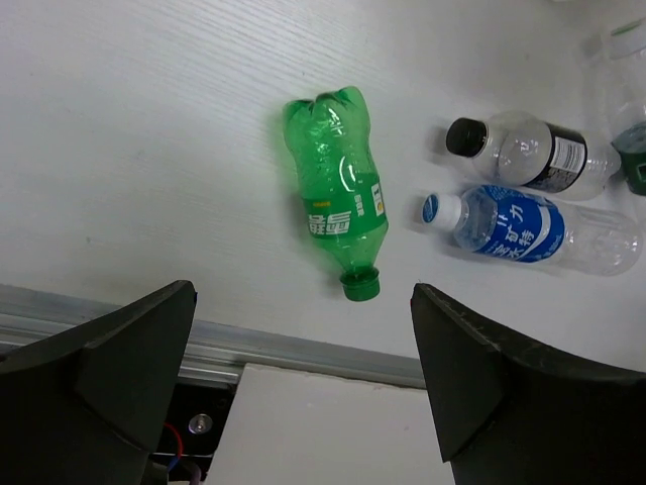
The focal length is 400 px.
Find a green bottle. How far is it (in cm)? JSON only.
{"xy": [326, 128], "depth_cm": 26.3}
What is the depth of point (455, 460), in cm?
10.4
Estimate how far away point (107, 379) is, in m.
0.089
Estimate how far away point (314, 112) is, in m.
0.260
